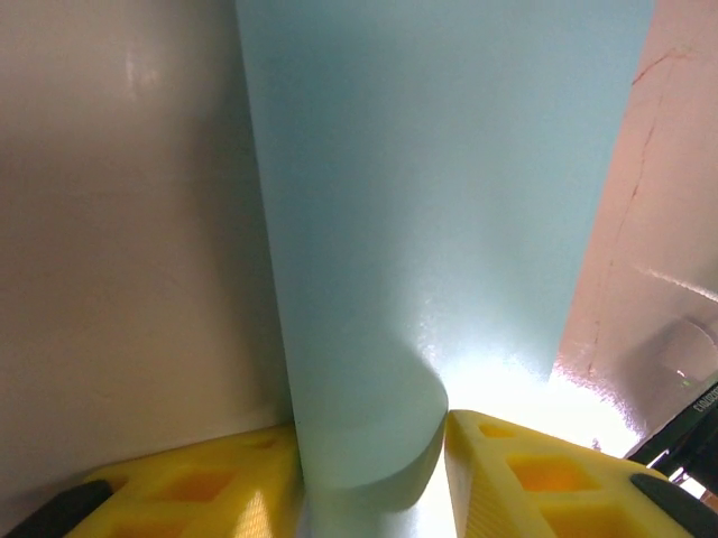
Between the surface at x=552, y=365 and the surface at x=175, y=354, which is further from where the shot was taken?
the surface at x=552, y=365

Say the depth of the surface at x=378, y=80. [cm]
6.2 cm

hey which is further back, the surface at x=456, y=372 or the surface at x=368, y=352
the surface at x=456, y=372

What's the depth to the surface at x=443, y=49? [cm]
6.6 cm

